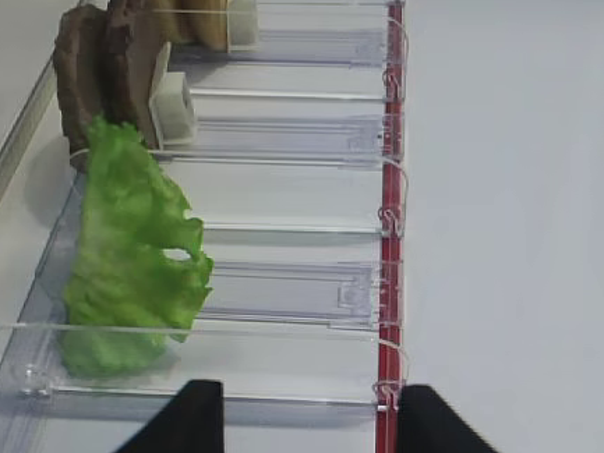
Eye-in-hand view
> if the hand moves 12 centimetres straight ahead, does it still fall short of the lettuce
Return JSON.
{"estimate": true}
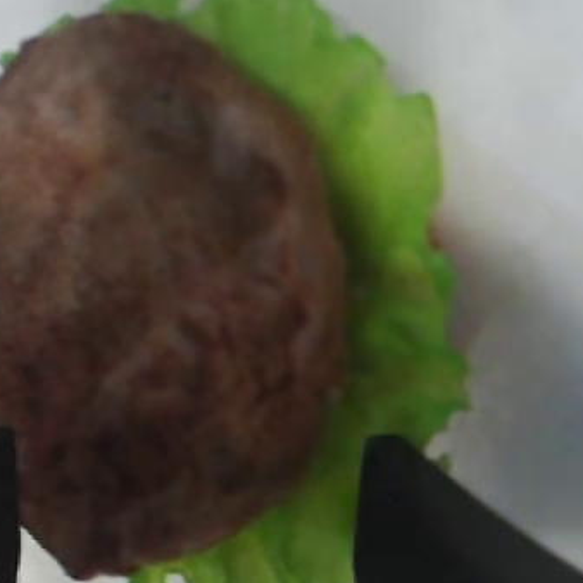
> if the hand moves 3.7 centimetres straight ahead, does it still fall short of the patty
Return JSON.
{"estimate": false}
